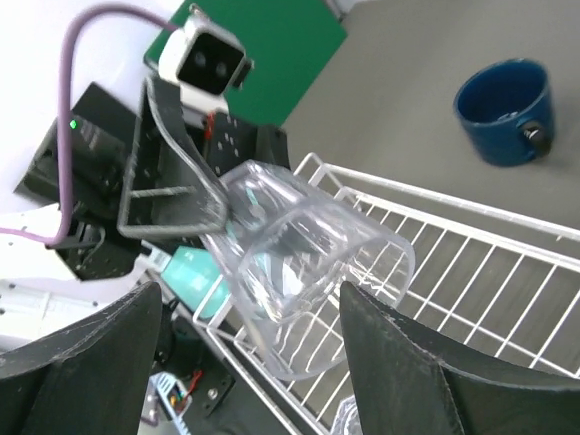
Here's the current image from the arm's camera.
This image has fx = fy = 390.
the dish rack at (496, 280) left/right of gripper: right
